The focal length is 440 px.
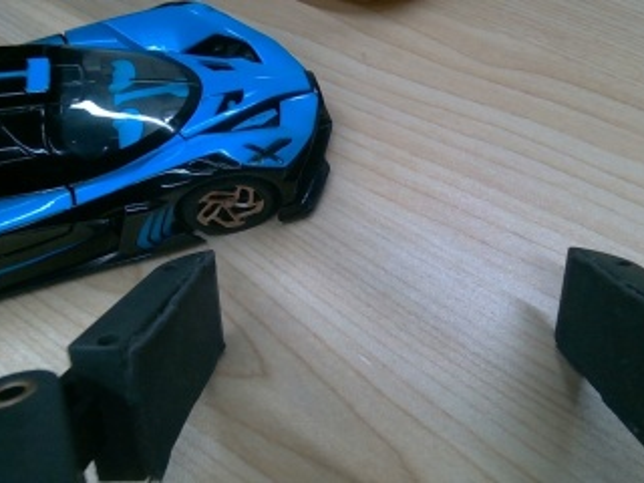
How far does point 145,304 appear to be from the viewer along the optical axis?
68 millimetres

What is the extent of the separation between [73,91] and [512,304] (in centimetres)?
11.4

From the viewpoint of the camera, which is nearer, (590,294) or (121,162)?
(590,294)

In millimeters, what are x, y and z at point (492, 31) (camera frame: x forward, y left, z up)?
(152, -61, 75)

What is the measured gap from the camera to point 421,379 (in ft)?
0.318

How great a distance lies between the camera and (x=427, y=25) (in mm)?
155

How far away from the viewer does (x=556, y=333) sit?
97mm

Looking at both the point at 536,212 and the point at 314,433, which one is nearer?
the point at 314,433

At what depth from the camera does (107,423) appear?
0.059 metres

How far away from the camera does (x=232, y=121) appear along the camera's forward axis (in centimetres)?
10.9

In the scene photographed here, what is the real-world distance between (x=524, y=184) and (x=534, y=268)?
0.026m

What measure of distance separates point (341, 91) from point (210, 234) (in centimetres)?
6.3

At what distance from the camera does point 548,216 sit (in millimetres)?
114

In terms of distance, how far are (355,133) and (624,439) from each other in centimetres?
10.2

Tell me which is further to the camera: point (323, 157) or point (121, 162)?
point (323, 157)

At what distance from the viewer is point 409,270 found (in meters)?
0.110

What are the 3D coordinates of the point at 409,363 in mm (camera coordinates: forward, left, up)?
(99, -20, -28)

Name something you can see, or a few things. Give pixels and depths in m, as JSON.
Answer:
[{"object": "car", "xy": [115, 170], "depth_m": 0.101}]
